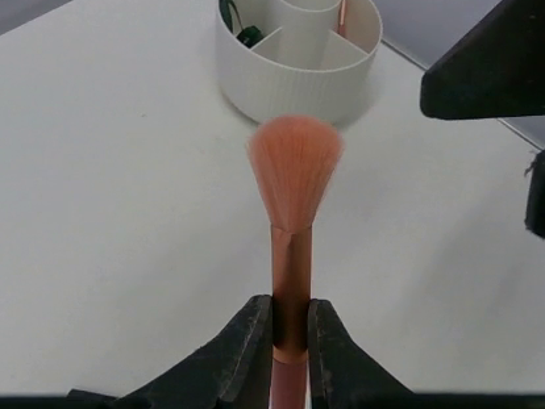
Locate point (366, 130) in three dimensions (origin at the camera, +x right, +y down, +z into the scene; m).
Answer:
(0.096, -0.074, 0.523)

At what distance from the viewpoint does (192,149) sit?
48.1 cm

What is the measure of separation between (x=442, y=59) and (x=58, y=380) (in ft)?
1.078

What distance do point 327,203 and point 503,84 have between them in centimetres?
32.3

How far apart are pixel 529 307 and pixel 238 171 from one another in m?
0.287

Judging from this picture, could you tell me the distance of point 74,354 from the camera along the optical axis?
1.199ft

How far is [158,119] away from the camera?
0.496 m

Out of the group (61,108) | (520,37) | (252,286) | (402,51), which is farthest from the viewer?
(402,51)

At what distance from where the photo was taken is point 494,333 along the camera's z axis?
1.359ft

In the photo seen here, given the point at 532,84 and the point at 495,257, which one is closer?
the point at 532,84

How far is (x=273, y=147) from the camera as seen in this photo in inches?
4.84

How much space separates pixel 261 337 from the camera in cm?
11.6

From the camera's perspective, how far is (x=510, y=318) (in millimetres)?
424

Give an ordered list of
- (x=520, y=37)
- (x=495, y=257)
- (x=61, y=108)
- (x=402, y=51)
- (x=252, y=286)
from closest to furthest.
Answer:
(x=520, y=37) < (x=252, y=286) < (x=495, y=257) < (x=61, y=108) < (x=402, y=51)

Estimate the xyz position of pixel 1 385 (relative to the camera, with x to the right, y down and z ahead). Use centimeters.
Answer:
(-18.2, 12.3, 34.8)

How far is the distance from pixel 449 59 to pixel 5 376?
34.8cm

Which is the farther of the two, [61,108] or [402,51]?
[402,51]

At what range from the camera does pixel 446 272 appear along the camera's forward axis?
44.2cm

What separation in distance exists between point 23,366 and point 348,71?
33.4 centimetres

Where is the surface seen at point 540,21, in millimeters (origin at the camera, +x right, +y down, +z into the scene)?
(73, -50, 139)

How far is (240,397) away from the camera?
3.28 inches

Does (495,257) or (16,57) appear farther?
(16,57)
